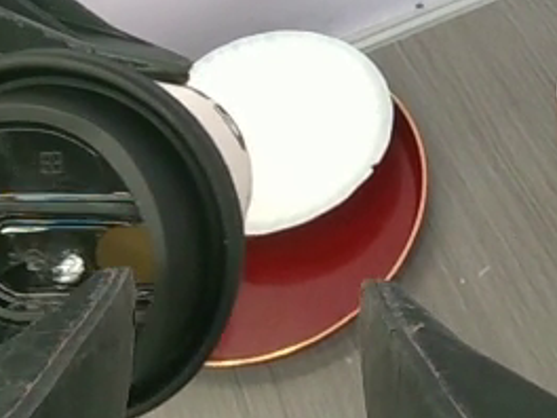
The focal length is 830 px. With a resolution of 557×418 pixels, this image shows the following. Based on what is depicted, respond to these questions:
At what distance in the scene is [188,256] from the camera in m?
0.176

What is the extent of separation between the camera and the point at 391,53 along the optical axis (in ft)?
2.433

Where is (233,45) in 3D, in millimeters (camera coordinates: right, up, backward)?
(-41, 144, -728)

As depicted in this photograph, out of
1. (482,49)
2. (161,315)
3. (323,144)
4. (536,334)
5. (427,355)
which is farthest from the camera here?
(482,49)

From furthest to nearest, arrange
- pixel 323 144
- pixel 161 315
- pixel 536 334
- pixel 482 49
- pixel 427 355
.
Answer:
pixel 482 49, pixel 323 144, pixel 536 334, pixel 161 315, pixel 427 355

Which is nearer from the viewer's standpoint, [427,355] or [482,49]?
[427,355]

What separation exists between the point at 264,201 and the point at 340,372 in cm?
14.7

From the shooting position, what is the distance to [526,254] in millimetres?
609

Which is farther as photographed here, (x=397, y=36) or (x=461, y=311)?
(x=397, y=36)

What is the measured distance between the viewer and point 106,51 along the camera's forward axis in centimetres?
23.9

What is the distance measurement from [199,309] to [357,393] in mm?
420

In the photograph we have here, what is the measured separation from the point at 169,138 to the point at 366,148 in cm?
47.2

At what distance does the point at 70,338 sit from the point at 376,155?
535 mm

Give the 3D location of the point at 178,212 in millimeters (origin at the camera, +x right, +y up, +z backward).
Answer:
(-21, -1, -174)

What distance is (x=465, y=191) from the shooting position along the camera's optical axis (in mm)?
649

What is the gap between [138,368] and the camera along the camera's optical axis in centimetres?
18.2

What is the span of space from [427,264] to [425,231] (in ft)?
0.097

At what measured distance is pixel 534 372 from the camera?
563 mm

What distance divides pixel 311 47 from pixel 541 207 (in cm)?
23.3

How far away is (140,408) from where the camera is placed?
192mm

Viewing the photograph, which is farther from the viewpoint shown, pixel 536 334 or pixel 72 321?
pixel 536 334

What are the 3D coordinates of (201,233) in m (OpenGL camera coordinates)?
(-0.017, -0.005, -0.180)

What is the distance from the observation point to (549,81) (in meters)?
0.685
